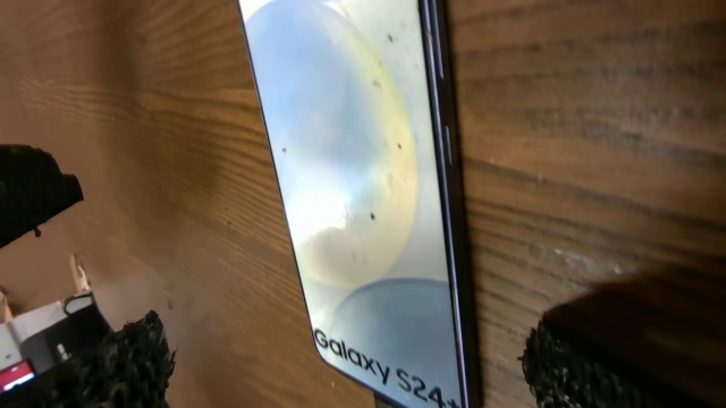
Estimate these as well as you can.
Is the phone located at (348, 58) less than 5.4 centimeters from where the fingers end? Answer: Nope.
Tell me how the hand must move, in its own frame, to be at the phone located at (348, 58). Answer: Left: 0.3 centimeters; up: 6.5 centimeters; forward: 3.6 centimeters.
